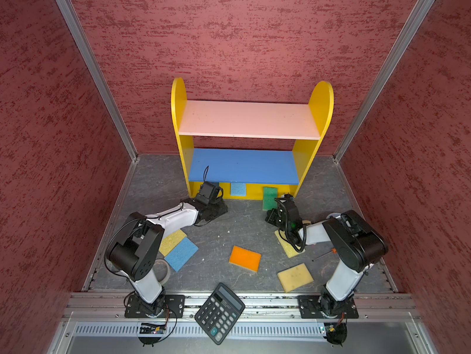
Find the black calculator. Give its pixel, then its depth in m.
(217, 317), 0.714 m
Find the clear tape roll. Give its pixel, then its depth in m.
(169, 271), 0.817 m
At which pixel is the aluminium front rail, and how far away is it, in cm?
(256, 308), 76.4 cm
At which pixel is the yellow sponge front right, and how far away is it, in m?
(292, 278), 0.805 m
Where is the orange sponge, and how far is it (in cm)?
(243, 257), 85.7 cm
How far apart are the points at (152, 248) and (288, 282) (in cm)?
56.8
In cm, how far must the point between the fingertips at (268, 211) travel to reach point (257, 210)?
4.8
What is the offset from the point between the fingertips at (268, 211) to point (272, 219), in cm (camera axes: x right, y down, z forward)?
-0.3, 1.4, -10.6
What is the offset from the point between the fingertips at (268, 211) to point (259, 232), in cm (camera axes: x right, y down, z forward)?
-5.0, 8.1, -6.0
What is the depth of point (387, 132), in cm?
90.2
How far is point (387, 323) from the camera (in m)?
0.77
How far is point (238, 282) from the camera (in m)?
0.81
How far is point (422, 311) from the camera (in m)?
0.73
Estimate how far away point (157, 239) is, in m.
0.48
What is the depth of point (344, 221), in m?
0.57
